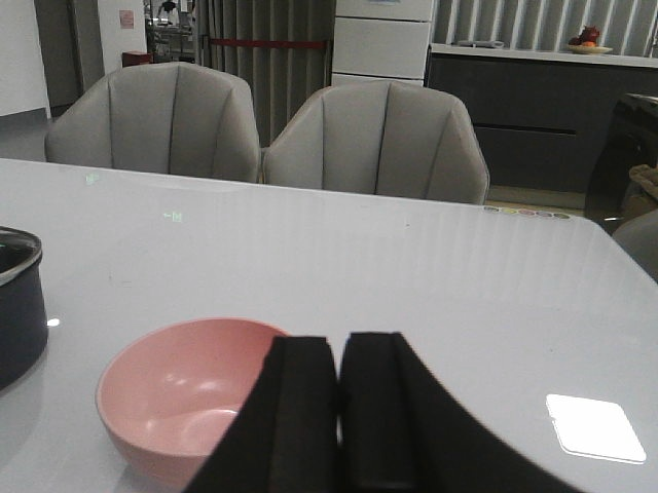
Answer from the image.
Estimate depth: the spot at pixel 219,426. 35.1 cm
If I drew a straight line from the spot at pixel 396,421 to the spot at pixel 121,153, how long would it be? 124.9 cm
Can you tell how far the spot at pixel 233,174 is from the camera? 112.6 cm
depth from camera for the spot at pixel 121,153 120.8 cm
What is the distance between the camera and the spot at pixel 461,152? 103.8 cm
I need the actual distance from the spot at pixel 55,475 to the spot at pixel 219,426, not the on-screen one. 10.3 cm
